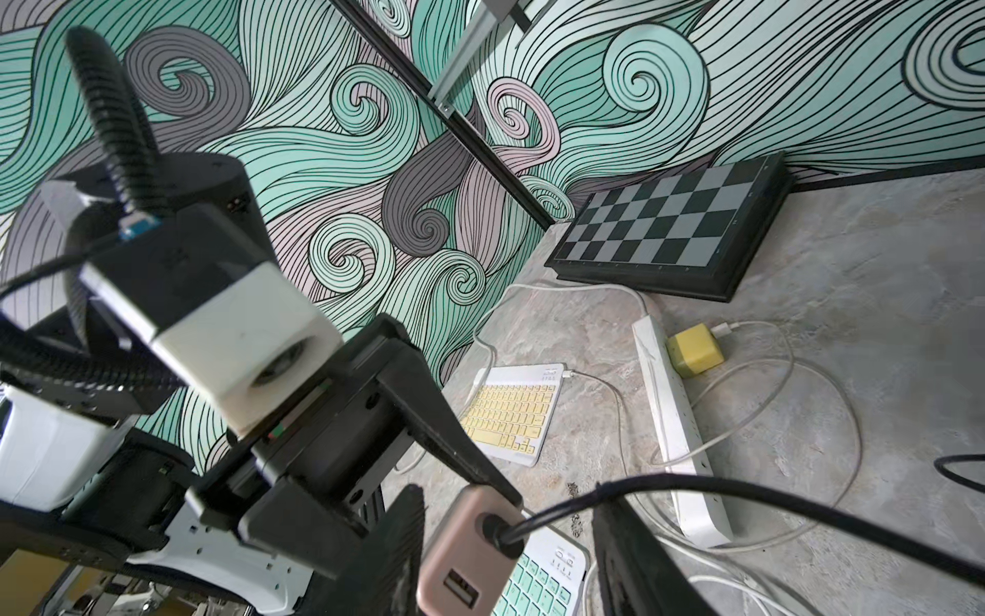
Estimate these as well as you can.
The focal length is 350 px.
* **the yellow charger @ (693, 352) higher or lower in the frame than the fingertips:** higher
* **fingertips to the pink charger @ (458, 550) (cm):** 4.4
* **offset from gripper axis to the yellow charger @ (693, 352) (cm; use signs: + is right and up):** 19.9, -11.7
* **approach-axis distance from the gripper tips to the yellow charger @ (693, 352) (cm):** 24.4
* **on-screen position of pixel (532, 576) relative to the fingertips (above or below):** below
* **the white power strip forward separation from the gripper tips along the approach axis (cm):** 17.5
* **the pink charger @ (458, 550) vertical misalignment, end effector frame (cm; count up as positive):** -3.9
